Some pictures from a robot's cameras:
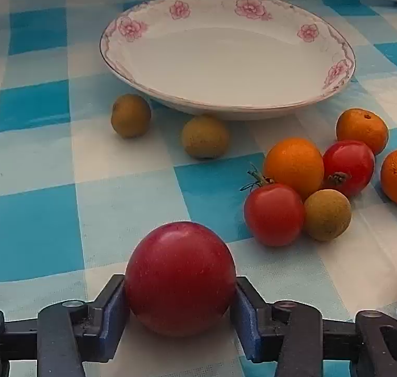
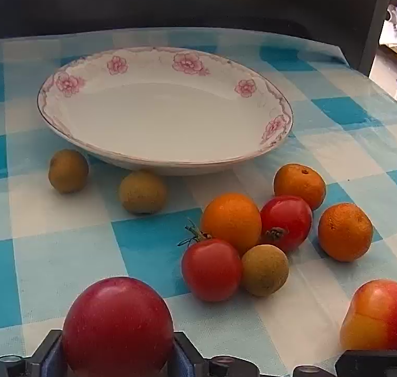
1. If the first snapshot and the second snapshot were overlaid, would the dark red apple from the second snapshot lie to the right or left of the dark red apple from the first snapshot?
left
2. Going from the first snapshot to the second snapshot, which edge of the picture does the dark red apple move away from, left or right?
right
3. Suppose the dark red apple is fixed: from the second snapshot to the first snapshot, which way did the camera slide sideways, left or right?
left
